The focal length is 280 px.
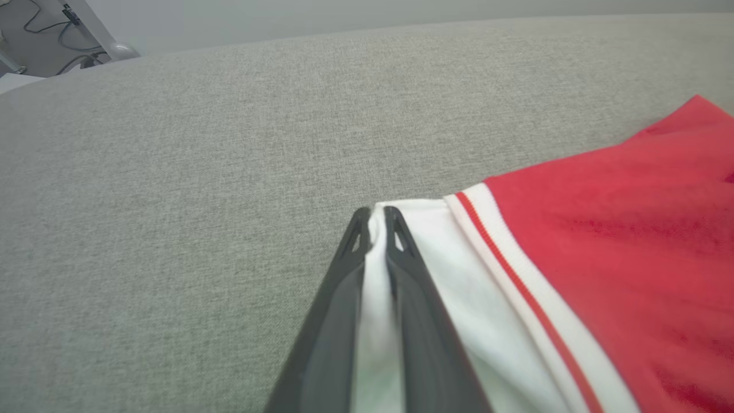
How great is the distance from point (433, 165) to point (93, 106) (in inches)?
8.98

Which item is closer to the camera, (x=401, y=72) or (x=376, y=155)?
(x=376, y=155)

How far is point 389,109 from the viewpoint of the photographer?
0.558 ft

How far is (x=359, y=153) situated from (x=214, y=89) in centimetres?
11.3

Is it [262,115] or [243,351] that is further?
[262,115]

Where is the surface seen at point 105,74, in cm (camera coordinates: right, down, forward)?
(-19.8, -9.4, 20.2)

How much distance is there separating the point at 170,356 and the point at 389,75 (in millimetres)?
191

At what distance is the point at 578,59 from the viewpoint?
20.0 cm

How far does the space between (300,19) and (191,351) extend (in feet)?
1.44

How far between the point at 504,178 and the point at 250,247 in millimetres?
129

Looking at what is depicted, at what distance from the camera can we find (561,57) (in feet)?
0.66

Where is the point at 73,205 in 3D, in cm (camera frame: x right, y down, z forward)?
(-15.4, 0.4, 14.0)

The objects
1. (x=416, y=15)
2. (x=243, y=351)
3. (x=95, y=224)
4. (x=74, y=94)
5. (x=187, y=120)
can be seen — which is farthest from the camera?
(x=416, y=15)

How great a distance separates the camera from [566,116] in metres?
0.17

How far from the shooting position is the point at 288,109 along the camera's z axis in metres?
0.17

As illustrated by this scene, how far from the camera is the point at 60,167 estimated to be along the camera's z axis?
15.3 centimetres

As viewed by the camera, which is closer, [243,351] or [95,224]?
[243,351]

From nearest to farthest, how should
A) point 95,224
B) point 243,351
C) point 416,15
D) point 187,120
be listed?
point 243,351, point 95,224, point 187,120, point 416,15

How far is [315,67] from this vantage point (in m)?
0.20

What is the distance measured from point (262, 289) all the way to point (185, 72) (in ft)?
0.57

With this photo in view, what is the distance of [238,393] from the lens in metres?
0.10

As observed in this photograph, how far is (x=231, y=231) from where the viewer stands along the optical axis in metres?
0.13

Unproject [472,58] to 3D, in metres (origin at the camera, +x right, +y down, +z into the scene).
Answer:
(0.077, -0.101, 0.200)
